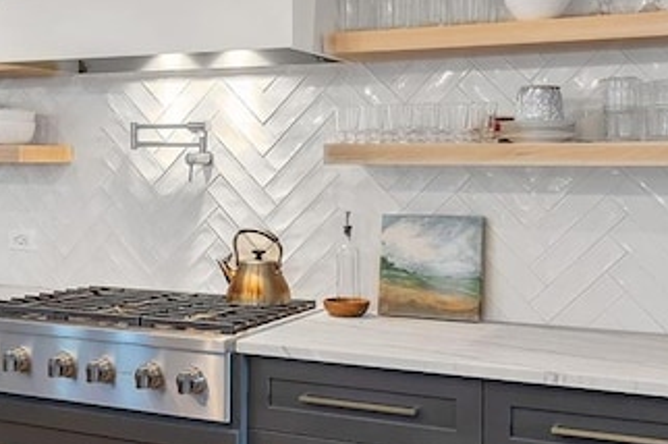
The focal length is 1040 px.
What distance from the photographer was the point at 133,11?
295cm

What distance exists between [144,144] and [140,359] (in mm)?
1018

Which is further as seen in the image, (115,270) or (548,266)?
(115,270)

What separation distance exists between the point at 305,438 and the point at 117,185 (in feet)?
4.56

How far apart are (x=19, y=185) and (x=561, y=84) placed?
199 cm

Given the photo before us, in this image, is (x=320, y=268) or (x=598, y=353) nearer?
(x=598, y=353)

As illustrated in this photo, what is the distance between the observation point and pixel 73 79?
3681mm

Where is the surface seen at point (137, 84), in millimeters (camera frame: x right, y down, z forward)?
(-685, -483, 3570)

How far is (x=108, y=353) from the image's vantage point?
2.79m

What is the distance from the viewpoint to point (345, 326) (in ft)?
9.67

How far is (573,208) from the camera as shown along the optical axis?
120 inches

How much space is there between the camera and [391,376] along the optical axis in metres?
2.55

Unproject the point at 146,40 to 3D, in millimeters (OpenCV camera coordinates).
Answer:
(-540, -524, 2941)

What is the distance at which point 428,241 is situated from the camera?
3.16 meters

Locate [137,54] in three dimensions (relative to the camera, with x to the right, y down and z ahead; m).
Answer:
(-0.57, -0.49, 2.99)

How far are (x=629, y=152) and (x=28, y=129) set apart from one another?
204 centimetres

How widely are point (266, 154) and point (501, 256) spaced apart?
824mm

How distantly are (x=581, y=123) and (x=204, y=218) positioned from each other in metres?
1.27

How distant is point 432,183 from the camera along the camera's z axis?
10.5 feet

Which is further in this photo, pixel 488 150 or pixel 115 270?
pixel 115 270

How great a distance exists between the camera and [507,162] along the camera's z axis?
9.16 feet
